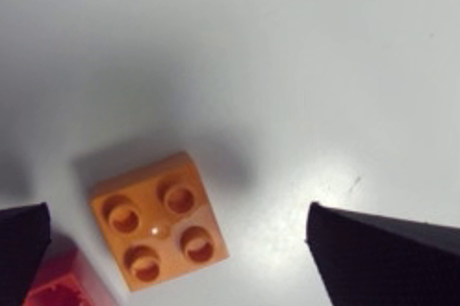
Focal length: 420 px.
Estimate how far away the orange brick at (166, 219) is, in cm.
12.1
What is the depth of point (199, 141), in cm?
13.4
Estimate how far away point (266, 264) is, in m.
0.139
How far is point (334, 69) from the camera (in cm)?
13.8
